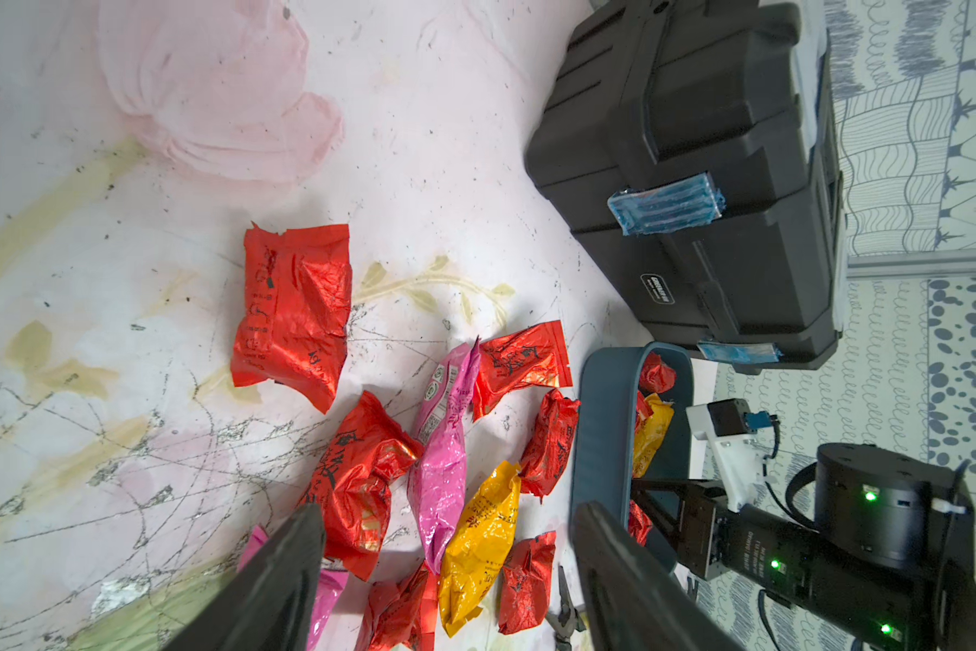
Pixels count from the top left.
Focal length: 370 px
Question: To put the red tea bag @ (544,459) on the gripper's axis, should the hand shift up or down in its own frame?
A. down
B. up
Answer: A. down

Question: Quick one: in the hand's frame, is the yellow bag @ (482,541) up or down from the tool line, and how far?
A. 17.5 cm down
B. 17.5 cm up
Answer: A. 17.5 cm down

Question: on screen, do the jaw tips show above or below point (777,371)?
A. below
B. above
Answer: A. below

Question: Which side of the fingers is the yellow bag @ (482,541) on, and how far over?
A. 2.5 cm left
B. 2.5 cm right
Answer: B. 2.5 cm right

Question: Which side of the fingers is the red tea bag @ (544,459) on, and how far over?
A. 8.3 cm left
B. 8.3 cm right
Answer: B. 8.3 cm right

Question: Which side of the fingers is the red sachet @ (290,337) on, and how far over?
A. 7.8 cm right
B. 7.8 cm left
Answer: B. 7.8 cm left

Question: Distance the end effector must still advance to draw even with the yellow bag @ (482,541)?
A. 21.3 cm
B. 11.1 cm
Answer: B. 11.1 cm

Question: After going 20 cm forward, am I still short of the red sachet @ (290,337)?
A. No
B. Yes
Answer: A. No

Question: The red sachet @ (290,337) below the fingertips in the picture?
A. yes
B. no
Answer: B. no

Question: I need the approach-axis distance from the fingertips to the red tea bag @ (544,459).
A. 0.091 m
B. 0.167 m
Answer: B. 0.167 m

